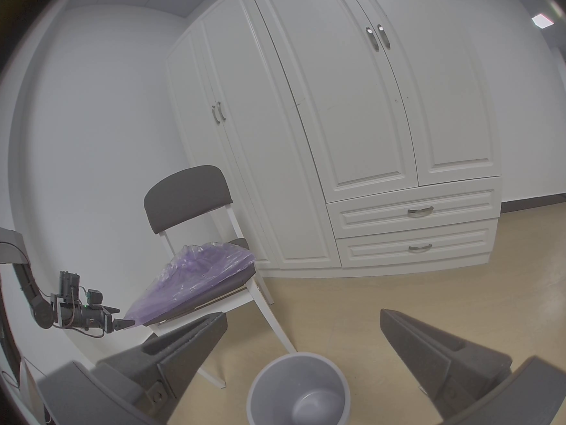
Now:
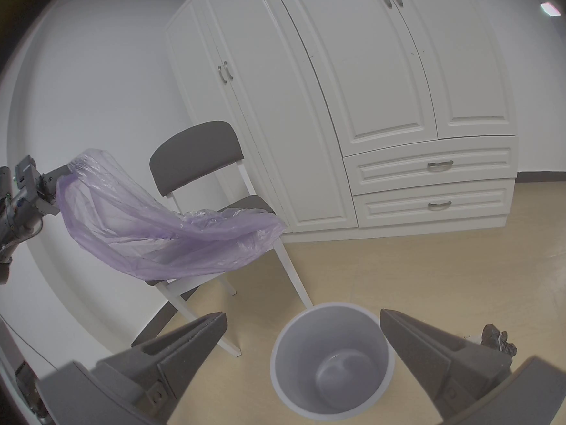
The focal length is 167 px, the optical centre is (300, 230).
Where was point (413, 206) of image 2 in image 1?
[394, 248]
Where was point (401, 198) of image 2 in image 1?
[383, 242]
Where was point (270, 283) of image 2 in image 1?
[256, 319]
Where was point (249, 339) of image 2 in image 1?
[233, 372]
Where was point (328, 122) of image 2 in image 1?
[313, 170]
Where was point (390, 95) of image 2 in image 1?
[372, 144]
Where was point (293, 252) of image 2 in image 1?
[278, 287]
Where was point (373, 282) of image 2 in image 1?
[352, 323]
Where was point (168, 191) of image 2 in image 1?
[161, 229]
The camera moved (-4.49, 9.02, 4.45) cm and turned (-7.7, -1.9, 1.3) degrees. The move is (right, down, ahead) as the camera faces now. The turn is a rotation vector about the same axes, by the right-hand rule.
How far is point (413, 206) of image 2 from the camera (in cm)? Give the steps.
Match in image 1: (394, 248)
Lens distortion: too large to triangulate
Estimated depth: about 66.9 cm
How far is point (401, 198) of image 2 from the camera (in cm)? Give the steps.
Match in image 1: (383, 242)
Lens distortion: too large to triangulate
Estimated depth: about 67.3 cm
